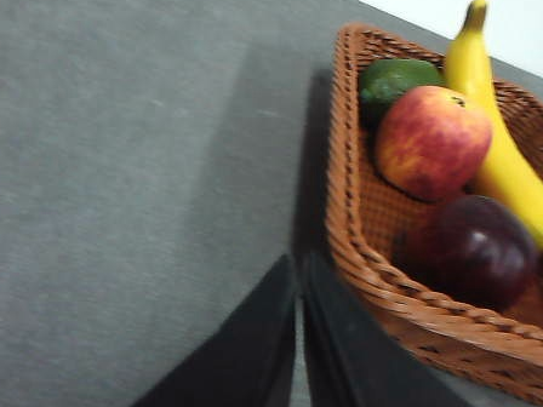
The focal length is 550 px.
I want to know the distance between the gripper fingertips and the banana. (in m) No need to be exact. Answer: Around 0.28 m to the banana.
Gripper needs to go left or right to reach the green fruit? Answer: The answer is right.
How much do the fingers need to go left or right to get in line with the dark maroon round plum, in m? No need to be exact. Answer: 0.08 m to the right, roughly.
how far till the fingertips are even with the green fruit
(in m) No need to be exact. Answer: About 0.28 m.
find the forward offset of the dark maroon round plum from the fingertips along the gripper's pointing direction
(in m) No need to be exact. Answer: About 0.12 m.
